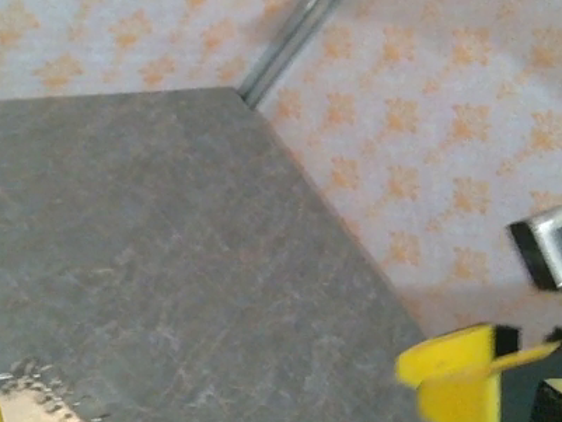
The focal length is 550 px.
distance camera to pixel (103, 32): 591 millimeters.
pixel (67, 111) / pixel (103, 32) distance: 98 millimeters.
range to pixel (262, 216): 706 millimeters.
camera proximity pixel (388, 55) vs pixel (67, 111): Pixel (67, 111).
camera-to-pixel (367, 112) distance: 790 millimeters.
d_depth(pixel (273, 97), pixel (421, 419)): 233 millimeters.
